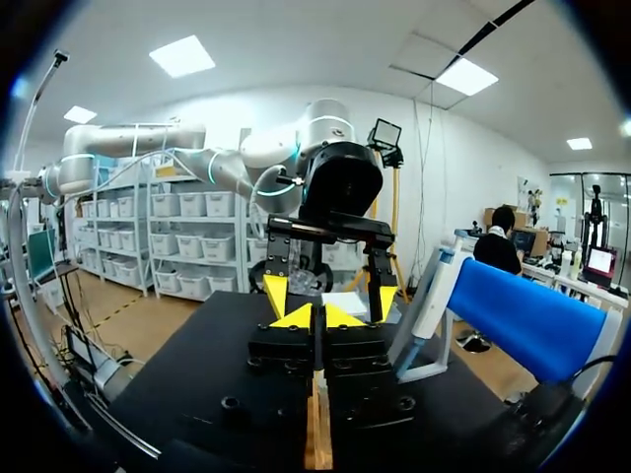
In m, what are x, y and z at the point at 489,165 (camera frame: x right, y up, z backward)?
(2.767, 1.062, -2.426)

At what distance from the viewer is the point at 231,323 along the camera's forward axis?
0.497m

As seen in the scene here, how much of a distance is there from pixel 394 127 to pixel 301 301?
161.2 centimetres

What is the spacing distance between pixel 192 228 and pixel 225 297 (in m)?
1.918

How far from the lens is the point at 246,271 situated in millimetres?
1848

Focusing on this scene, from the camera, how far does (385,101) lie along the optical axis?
224.7 centimetres

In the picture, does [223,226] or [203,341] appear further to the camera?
[223,226]

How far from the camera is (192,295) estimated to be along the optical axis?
1811mm

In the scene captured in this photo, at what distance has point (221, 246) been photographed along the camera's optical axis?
173.8cm

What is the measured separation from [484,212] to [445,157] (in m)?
1.113

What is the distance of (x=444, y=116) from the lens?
7.583 ft

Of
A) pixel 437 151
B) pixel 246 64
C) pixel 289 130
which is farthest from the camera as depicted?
pixel 437 151

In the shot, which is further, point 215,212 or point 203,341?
point 215,212

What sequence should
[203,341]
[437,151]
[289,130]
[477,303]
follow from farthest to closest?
[437,151], [203,341], [289,130], [477,303]

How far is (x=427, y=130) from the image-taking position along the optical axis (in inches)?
91.20

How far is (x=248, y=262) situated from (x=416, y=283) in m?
2.092

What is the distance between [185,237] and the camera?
173.5cm

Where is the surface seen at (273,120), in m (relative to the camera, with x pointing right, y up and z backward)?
(-0.548, 1.302, -2.193)

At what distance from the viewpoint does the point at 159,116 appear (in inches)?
80.99

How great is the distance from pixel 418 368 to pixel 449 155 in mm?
2928

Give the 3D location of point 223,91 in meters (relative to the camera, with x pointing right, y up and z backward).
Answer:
(-1.280, 1.847, -2.092)

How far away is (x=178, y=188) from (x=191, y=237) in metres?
0.886
